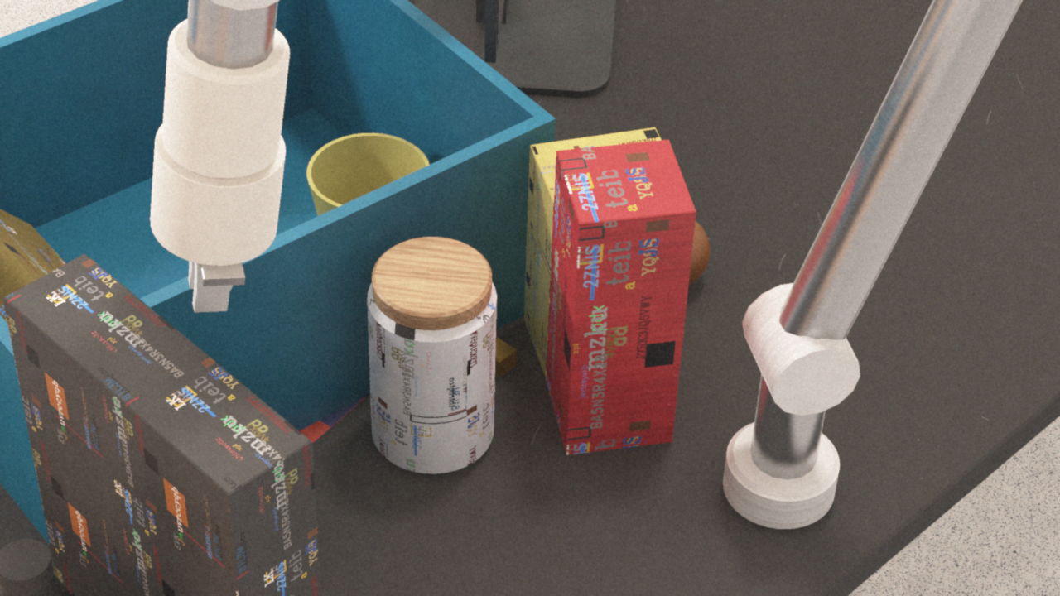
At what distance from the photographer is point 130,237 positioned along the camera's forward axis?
1.593 meters

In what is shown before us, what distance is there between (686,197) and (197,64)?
1.243 ft

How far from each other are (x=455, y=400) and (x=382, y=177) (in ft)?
0.856

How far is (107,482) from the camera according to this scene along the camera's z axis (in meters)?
1.177

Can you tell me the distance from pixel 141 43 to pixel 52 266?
18.5 cm

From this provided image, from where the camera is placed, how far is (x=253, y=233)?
112.6 cm

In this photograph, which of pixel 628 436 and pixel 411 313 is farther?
pixel 628 436

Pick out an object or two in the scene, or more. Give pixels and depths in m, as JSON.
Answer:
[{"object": "box", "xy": [618, 294], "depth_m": 1.353}]

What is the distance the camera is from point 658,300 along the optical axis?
136.3 centimetres

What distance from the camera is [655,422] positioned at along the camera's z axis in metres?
1.441

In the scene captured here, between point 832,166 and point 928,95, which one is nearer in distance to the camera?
point 928,95

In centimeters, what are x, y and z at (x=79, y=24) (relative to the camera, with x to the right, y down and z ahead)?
(-31.9, -19.4, 151.6)

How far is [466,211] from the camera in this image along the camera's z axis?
4.716ft

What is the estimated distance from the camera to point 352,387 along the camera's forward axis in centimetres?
146.7

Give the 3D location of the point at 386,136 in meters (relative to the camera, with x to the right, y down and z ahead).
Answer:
(-0.105, -0.118, 1.563)

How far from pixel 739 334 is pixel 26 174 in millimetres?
532

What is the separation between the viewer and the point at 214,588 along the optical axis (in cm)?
113.4

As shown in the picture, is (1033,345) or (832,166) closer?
(1033,345)
